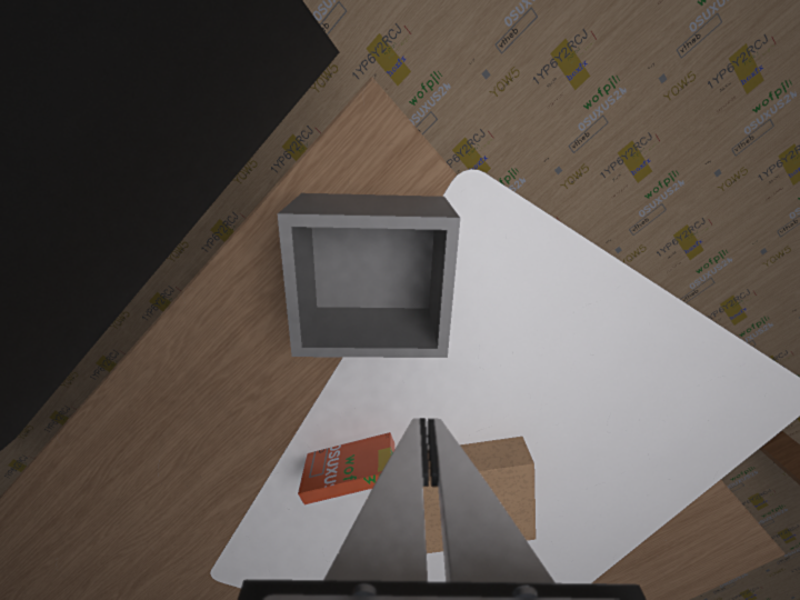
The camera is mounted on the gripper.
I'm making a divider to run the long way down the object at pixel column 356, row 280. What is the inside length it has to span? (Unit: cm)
About 9.6 centimeters.
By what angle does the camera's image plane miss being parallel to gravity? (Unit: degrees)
About 65 deg.
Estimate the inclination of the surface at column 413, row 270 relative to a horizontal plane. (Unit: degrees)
About 0 deg.
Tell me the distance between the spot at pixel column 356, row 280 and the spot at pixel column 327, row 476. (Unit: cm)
About 19.5 centimeters.
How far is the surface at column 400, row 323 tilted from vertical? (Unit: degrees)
About 0 deg.
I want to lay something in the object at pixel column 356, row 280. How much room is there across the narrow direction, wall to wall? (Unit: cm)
About 8.6 centimeters.
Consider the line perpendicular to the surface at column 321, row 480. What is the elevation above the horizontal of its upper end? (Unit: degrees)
About 0 deg.
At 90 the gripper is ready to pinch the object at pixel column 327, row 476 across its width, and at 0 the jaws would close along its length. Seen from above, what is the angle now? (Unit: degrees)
About 17 deg.
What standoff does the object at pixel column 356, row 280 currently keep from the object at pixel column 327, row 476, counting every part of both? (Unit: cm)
About 13.8 centimeters.
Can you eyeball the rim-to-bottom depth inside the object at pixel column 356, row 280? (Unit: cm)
About 6.6 centimeters.
